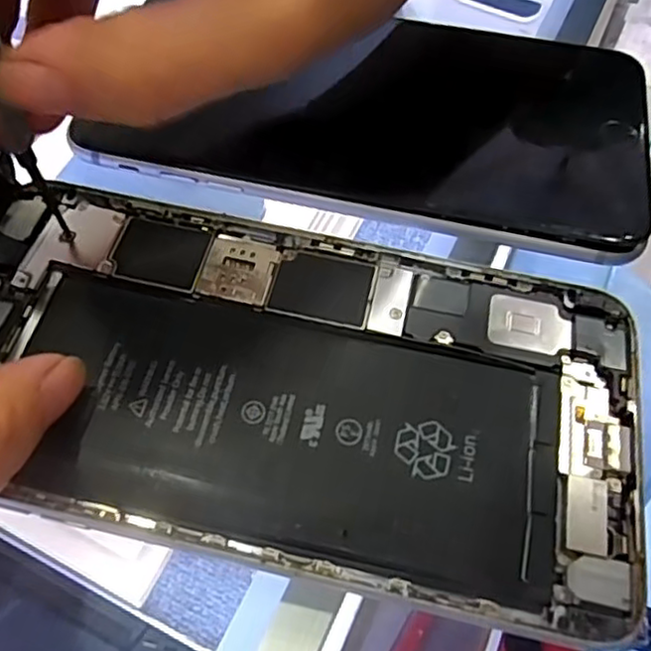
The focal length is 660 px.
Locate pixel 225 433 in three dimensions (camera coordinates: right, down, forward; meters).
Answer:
(-0.021, 0.022, 0.141)

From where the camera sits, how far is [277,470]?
13.8 centimetres

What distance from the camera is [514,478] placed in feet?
0.455

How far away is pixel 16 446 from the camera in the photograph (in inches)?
4.64

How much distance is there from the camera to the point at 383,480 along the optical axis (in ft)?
0.450

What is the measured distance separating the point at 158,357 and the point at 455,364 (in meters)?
0.067

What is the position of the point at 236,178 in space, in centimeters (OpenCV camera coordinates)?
(-2.3, -3.9, 17.2)

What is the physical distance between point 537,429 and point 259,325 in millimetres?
65

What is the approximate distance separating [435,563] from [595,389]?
0.053 meters

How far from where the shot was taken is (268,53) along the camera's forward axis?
0.114 metres

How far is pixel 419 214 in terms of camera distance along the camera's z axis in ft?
0.553

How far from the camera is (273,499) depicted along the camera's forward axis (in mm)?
135

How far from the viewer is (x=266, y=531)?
0.437ft

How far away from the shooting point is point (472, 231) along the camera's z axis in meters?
0.168

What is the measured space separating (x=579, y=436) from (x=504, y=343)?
1.00 inches

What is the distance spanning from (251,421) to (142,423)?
23 millimetres

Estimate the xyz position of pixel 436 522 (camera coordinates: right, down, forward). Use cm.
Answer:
(2.2, 3.8, 13.4)

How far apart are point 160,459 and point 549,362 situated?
0.288ft
